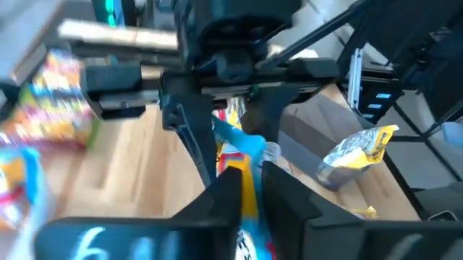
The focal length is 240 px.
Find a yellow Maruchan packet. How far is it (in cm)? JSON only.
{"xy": [359, 152], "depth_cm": 35.2}
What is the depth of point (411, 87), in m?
0.72
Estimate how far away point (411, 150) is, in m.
1.79
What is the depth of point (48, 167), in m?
0.36
